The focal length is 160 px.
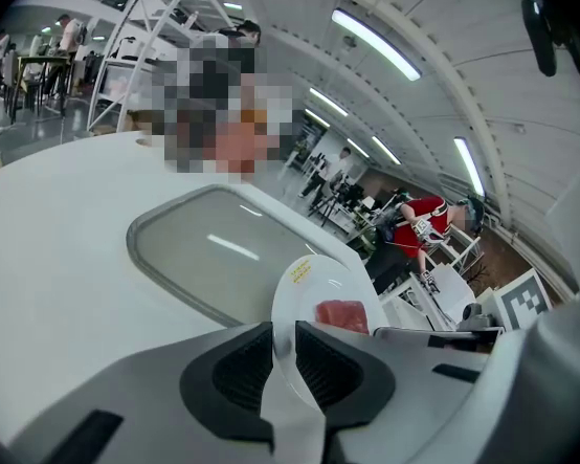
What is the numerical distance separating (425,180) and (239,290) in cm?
571.7

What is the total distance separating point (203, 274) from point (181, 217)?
0.10 metres

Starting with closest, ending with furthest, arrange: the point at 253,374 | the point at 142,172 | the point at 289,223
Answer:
the point at 253,374 < the point at 142,172 < the point at 289,223

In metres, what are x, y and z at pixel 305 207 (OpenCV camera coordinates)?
(0.318, -0.507, 3.308)

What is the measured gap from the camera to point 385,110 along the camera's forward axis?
8.416 ft

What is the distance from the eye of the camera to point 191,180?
277 millimetres

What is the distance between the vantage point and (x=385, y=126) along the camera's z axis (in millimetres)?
3271

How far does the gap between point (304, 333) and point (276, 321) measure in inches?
1.29

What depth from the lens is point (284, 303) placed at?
4.65 inches

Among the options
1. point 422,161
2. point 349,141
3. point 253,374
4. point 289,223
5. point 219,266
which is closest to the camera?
point 253,374

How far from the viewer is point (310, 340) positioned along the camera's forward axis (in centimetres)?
7.6

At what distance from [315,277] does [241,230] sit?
15.0 centimetres

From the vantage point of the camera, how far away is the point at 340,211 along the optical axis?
3.65 m

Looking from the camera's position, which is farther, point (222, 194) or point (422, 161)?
point (422, 161)

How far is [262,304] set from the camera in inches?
6.63

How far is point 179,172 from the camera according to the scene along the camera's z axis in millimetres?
277

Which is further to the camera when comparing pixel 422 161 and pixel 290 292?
pixel 422 161

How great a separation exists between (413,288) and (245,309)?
1.28 m

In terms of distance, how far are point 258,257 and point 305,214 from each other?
288.2 cm

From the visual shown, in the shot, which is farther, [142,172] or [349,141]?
[349,141]

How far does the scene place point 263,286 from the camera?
0.621 ft

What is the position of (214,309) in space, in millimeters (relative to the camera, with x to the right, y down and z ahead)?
(-72, 74, 132)

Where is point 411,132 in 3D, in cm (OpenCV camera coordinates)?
(262.9, -218.0, 267.0)
